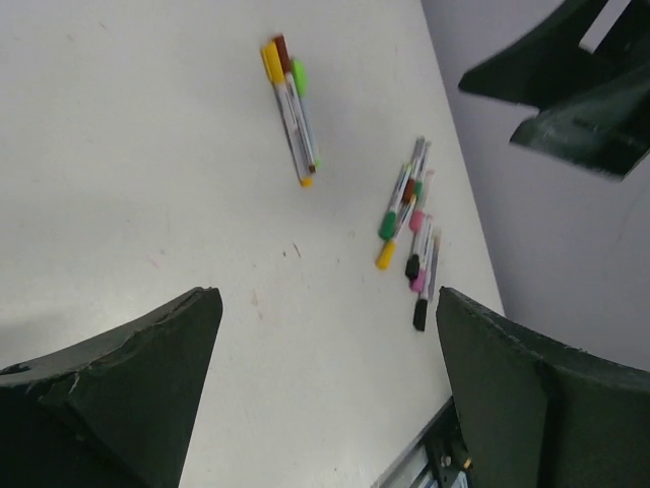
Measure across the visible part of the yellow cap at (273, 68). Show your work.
Physical span ≈ 3.6 cm
Edges: (267, 45), (278, 83)
Span in pixels = √((278 - 267)² + (83 - 45)²) = 40 px
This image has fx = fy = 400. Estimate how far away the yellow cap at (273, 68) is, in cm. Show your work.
Distance from the camera = focal length · physical span / span in pixels = 400 · 3.6 / 40 = 36.0 cm
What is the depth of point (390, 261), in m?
0.47
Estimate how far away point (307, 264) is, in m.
0.37
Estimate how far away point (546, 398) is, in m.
0.07
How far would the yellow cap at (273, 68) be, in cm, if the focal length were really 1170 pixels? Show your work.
Distance from the camera = focal length · physical span / span in pixels = 1170 · 3.6 / 40 = 105.3 cm
